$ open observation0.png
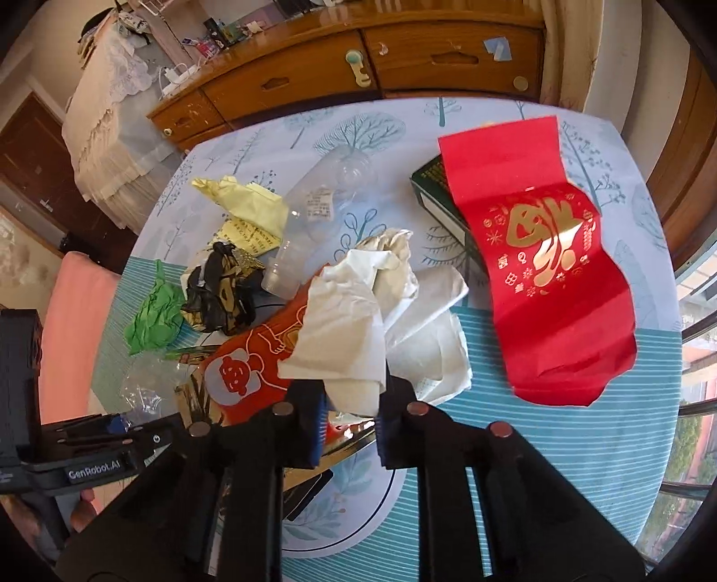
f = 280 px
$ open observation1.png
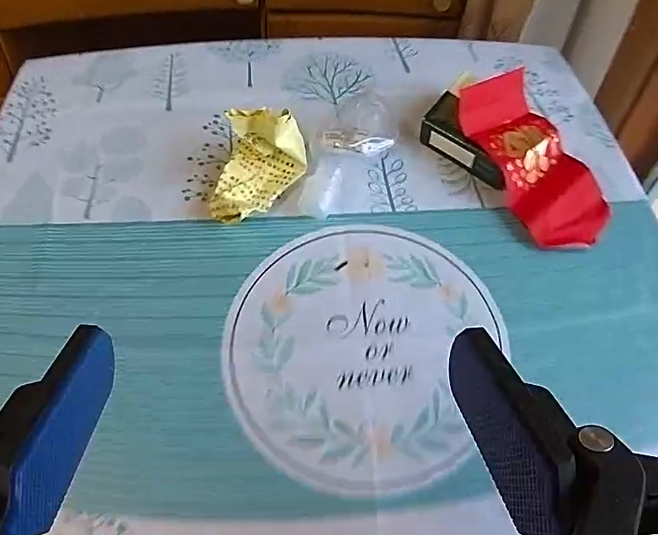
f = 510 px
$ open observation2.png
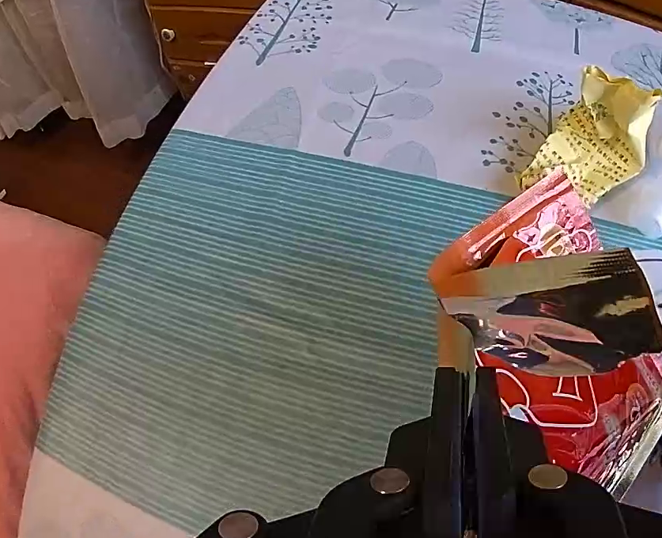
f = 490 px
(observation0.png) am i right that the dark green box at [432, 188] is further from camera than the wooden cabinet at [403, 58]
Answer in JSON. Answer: {"answer": false}
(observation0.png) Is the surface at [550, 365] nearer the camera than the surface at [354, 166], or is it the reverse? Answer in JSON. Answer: {"answer": "surface at [550, 365]"}
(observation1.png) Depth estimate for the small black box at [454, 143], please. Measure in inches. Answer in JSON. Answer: {"answer_in": 17.1}
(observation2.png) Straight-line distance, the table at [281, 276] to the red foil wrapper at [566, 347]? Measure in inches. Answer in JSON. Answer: {"answer_in": 6.6}
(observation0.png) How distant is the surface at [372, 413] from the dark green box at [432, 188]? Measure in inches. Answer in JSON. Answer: {"answer_in": 5.6}
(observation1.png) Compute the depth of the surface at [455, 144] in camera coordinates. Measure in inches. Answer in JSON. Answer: {"answer_in": 17.1}
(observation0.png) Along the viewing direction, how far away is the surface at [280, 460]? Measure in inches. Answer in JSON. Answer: {"answer_in": 2.5}
